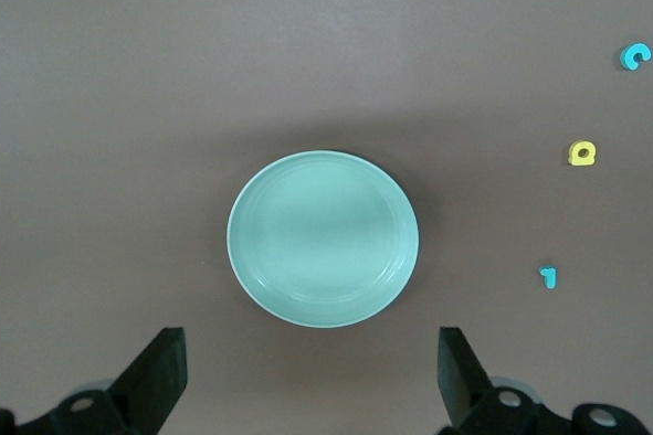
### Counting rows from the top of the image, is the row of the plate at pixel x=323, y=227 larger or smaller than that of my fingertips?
smaller

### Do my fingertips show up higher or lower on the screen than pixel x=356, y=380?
higher

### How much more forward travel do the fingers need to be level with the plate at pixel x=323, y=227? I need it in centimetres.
approximately 29.5 centimetres

